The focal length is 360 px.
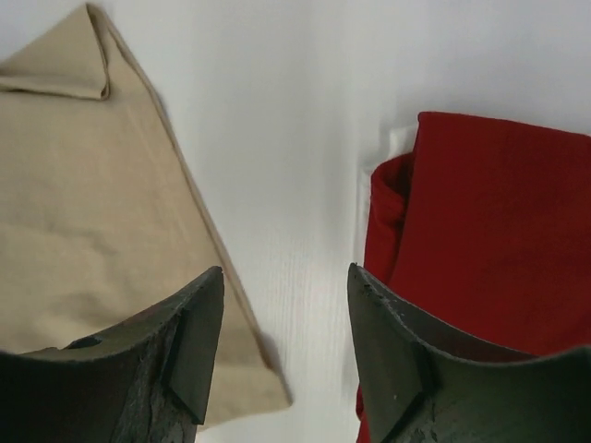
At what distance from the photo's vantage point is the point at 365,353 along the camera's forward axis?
0.115 metres

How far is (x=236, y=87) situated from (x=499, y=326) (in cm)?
24.7

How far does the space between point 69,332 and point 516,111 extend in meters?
0.410

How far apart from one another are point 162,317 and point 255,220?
20.1cm

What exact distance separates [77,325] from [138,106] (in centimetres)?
20.4

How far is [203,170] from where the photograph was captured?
29.3cm

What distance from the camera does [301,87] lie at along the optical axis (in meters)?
0.273

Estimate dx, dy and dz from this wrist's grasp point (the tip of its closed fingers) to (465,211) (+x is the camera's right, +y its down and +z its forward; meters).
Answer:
(0.105, -0.028, 0.064)

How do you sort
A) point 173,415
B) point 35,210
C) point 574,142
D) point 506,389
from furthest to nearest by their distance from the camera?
1. point 35,210
2. point 574,142
3. point 173,415
4. point 506,389

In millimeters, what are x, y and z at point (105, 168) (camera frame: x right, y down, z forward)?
(-163, -48, 308)

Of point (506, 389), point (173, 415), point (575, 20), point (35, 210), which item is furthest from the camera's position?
point (35, 210)

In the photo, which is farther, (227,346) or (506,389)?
(227,346)

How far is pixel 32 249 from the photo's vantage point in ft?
1.078

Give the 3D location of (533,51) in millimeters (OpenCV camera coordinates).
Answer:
(163, -119, 244)

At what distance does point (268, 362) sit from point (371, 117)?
210 mm

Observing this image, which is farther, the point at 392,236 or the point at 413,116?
the point at 413,116

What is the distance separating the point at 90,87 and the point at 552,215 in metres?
0.353

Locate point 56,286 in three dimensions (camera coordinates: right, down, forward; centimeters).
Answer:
(-21.8, 5.7, 32.7)

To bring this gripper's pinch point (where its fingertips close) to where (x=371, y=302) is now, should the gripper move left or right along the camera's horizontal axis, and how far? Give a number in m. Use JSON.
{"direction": "right", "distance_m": 0.026}

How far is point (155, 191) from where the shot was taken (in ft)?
0.989

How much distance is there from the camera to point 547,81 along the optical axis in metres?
0.244

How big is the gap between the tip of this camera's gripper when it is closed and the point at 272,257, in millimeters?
141

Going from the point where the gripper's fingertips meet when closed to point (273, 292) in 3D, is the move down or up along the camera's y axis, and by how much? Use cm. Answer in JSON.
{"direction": "down", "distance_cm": 3.4}

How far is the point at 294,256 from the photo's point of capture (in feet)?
0.937

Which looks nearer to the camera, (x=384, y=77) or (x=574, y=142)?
(x=574, y=142)

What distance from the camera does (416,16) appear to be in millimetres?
255

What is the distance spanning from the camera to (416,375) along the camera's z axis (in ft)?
0.232
